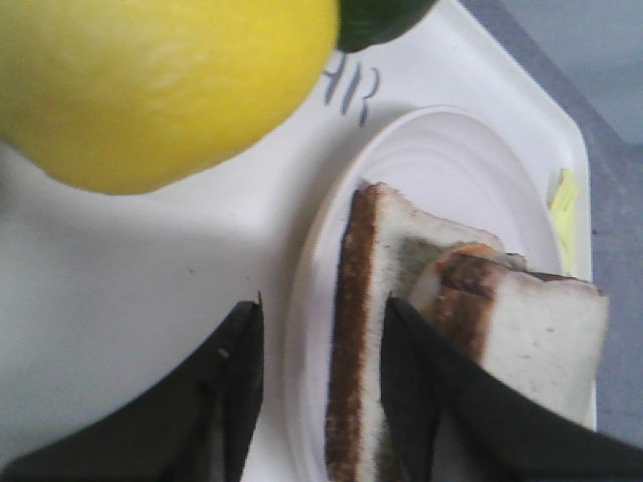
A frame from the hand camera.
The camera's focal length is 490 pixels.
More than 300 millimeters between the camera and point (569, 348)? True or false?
false
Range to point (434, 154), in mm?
249 millimeters
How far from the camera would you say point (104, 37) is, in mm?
90 millimeters
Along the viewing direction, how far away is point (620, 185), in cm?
50.3 centimeters
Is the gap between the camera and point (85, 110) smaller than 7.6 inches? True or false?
true
